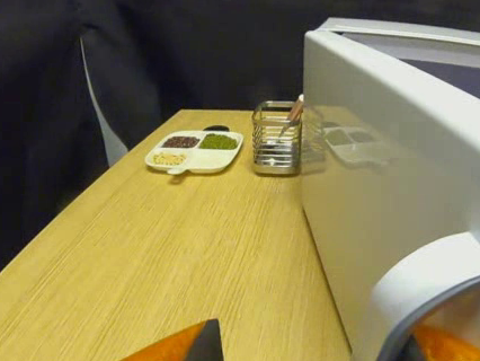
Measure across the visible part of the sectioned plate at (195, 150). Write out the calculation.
Real span ≈ 18.1 cm
Opposite edges: (149, 152), (240, 149)
Apparent span = √((240 - 149)² + (152 - 149)²) = 91 px
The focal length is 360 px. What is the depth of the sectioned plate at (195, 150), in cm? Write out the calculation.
Distance from the camera = focal length × real span / apparent span = 360 × 18.1 / 91 = 71.6 cm
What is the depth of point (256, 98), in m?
1.010
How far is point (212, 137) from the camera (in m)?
0.734
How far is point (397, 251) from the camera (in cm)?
19.4
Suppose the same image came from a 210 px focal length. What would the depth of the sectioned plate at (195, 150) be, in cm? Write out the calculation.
Distance from the camera = focal length × real span / apparent span = 210 × 18.1 / 91 = 41.8 cm
